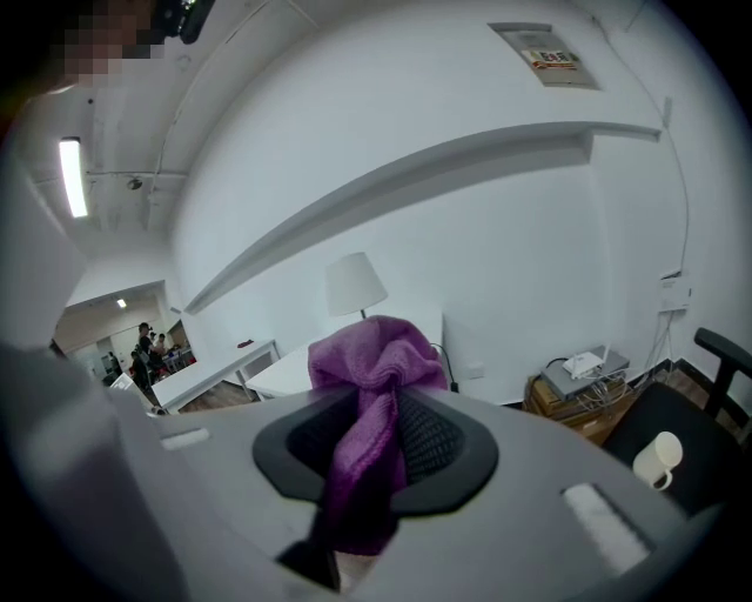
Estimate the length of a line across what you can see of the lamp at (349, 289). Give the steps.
Physical size ≈ 17.5 cm
Endpoints: (328, 301), (377, 275)
Size in pixels = √((377 - 328)² + (301 - 275)²) = 55 px
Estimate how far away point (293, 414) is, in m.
0.061
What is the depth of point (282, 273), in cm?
114.7
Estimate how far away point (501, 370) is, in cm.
78.7
